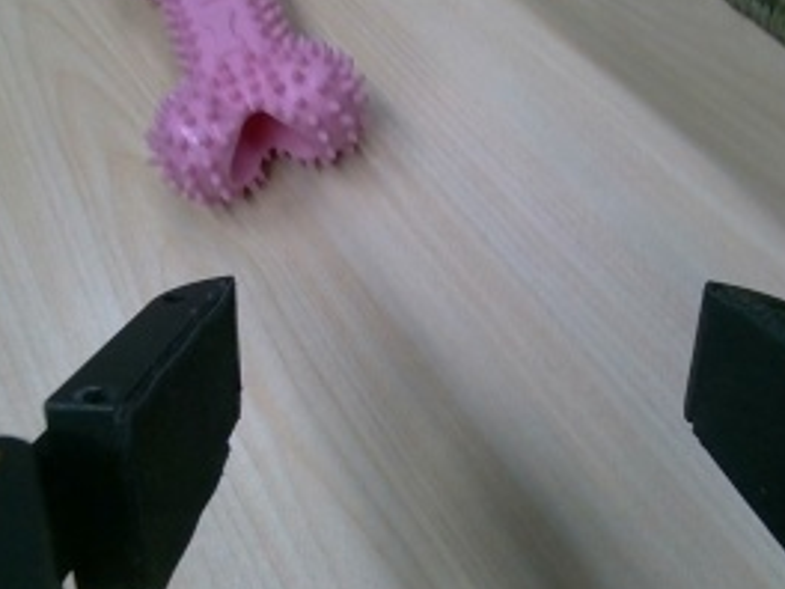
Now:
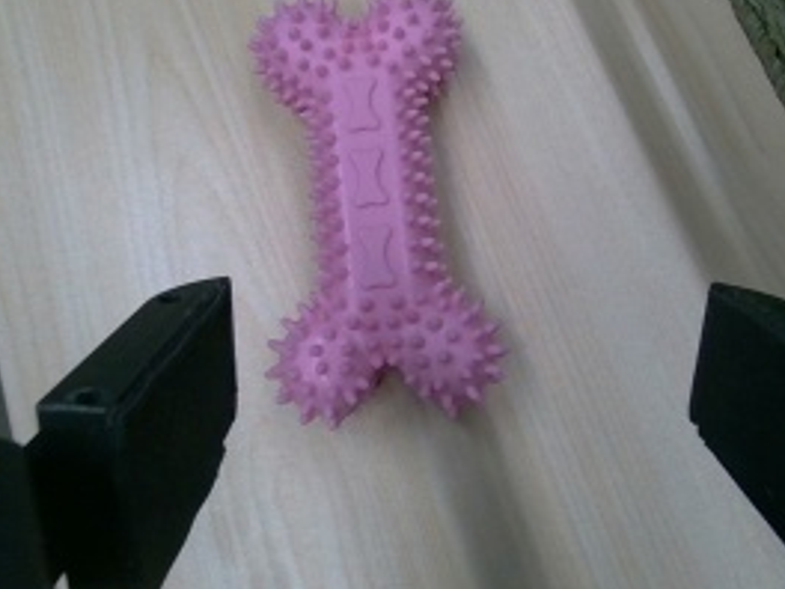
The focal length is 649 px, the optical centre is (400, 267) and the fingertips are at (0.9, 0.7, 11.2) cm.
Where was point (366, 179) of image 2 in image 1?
out of view
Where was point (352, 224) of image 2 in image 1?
[199, 18]
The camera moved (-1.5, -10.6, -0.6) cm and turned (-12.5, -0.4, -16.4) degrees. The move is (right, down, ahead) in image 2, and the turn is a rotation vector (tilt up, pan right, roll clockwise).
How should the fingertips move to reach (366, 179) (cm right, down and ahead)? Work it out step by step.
Match in image 1: out of view, so can't triangulate
Depth ~ 16.3 cm
Right of the camera = (x - centre x) * depth / focal length = (366 - 400) * 16.3 / 649 = -0.9 cm
Down from the camera = (y - centre y) * depth / focal length = (179 - 267) * 16.3 / 649 = -2.2 cm
Offset = (right, down, depth) - fingertips = (-0.9, -2.2, 16.3) - (0.9, 0.7, 11.2) = (-1.8, -2.9, 5.1) cm
If I closed now, would that point be between the fingertips? no
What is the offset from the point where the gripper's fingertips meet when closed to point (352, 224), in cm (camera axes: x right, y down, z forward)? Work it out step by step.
Match in image 1: (199, 18)
Lens distortion: small
Corrected for the turn = (199, 18) rotated by (12.5, 0.4, 16.4) degrees = (289, -215)
Shift in y = -215 - 224 = -439 px
Pixels from centre = -215 - 267 = -482 px
Depth = (focal length * move down - pixels from centre * move ahead) / shift = (649 * (-10.6) - (-482) * (-0.6)) / (-439) = (-6879.4 - 289.2) / (-439) = -7168.6 / (-439) = 16.3 cm
Right of the camera = (x - centre x) * depth / focal length = (352 - 400) * 16.3 / 649 = -1.2 cm
Down from the camera = (y - centre y) * depth / focal length = (224 - 267) * 16.3 / 649 = -1.1 cm
Offset = (right, down, depth) - fingertips = (-1.2, -1.1, 16.3) - (0.9, 0.7, 11.2) = (-2.1, -1.8, 5.1) cm
If I closed now, would that point be between the fingertips? no
